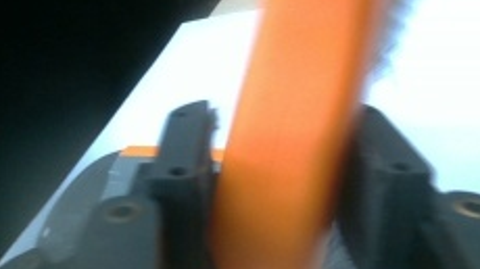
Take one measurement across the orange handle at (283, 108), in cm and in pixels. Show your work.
Actual span ≈ 2.2 cm
Edge pixels: (239, 97), (351, 125)
Span in the image = sqrt((351 - 239)^2 + (125 - 97)^2) = 115 px
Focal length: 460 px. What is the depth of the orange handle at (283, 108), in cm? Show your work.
Distance from the camera = focal length * actual span / span in the image = 460 * 2.2 / 115 = 8.8 cm
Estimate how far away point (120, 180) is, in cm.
38.7
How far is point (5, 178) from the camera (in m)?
1.138
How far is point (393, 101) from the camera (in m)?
0.299
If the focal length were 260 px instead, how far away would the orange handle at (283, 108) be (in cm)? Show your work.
Distance from the camera = focal length * actual span / span in the image = 260 * 2.2 / 115 = 5.0 cm
